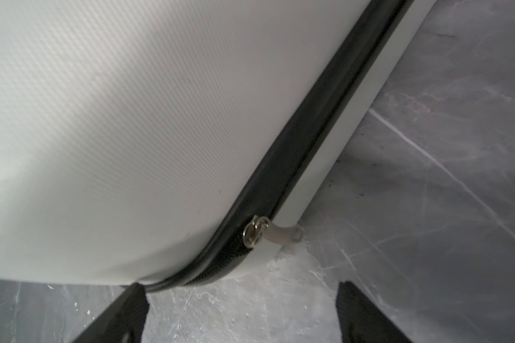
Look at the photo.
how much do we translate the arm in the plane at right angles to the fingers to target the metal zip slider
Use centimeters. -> right 1.3 cm, then up 0.3 cm
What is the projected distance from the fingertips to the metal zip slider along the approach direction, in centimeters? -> 3.1 cm
